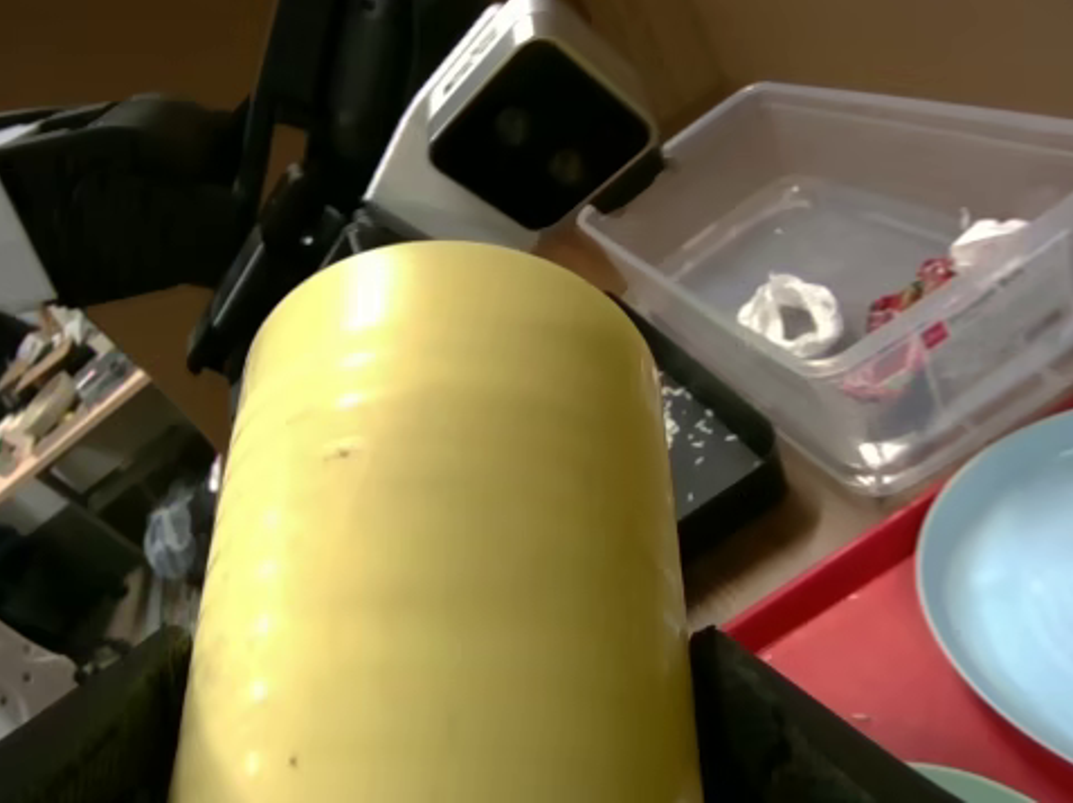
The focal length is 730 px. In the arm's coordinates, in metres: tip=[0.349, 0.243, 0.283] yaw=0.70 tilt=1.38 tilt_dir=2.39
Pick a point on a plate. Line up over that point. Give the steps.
Plate: pixel (1044, 531)
Spot straight below the gripper: (438, 664)
Gap right in the image ~ 0.144 m
Gap up in the image ~ 0.173 m
Image right, in the arm's axes = (cos(yaw), sin(yaw)) = (cos(0.70), sin(0.70)) = (0.765, 0.644)
Image up, in the arm's axes = (-sin(yaw), cos(yaw)) = (-0.644, 0.765)
Move = gap right * image right + gap up * image up = 0.144 * (0.765, 0.644) + 0.173 * (-0.644, 0.765) = (-0.001, 0.225) m
New position = tip + move = (0.349, 0.243) + (-0.001, 0.225) = (0.348, 0.468) m
Length of the move = sqrt((-0.001)**2 + 0.225**2) = 0.225 m
Lined up before the move (within 0.02 m)? 0.225 >= 0.02, so no
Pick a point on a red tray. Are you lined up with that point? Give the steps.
Red tray: pixel (835, 630)
Spot straight below the gripper: (438, 664)
Gap right in the image ~ 0.044 m
Gap up in the image ~ 0.162 m
Image right, in the arm's axes = (cos(yaw), sin(yaw)) = (cos(0.70), sin(0.70)) = (0.765, 0.644)
Image up, in the arm's axes = (-sin(yaw), cos(yaw)) = (-0.644, 0.765)
Move = gap right * image right + gap up * image up = 0.044 * (0.765, 0.644) + 0.162 * (-0.644, 0.765) = (-0.071, 0.152) m
New position = tip + move = (0.349, 0.243) + (-0.071, 0.152) = (0.278, 0.395) m
Length of the move = sqrt((-0.071)**2 + 0.152**2) = 0.168 m
Lined up (within 0.02 m)? 0.168 >= 0.02, so no
